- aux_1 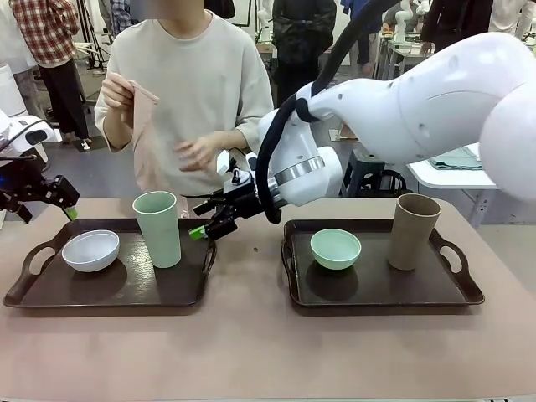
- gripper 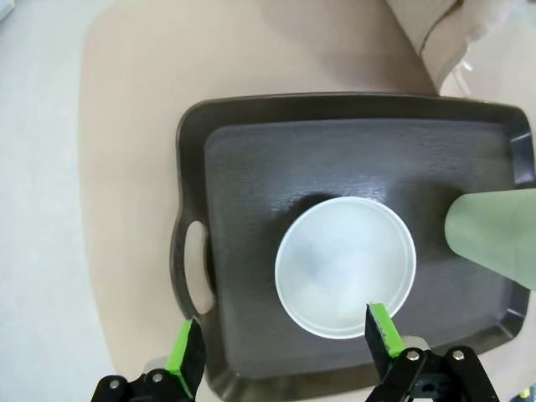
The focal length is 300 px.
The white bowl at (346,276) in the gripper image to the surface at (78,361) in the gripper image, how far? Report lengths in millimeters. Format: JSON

{"value_mm": 312}

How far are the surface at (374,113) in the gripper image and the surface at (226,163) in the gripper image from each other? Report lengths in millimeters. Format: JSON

{"value_mm": 156}

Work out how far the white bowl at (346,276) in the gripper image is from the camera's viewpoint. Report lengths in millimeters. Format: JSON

{"value_mm": 277}

